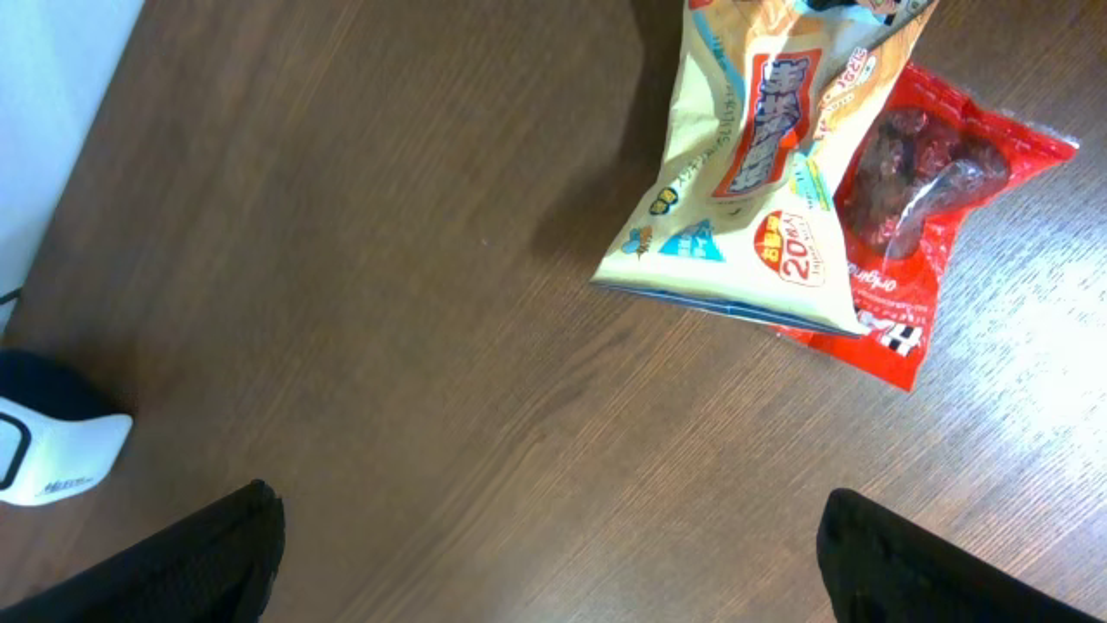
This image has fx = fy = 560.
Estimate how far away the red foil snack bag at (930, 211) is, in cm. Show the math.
True size ≈ 14.4 cm
Edge pixels: (843, 359), (989, 112)
Size in pixels = sqrt((989 - 843)^2 + (359 - 112)^2) = 287 px
Depth = focal length * true size / size in pixels = 560 * 14.4 / 287 = 28.1 cm
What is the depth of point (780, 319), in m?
0.277
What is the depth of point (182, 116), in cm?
41.8
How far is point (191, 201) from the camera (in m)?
0.427
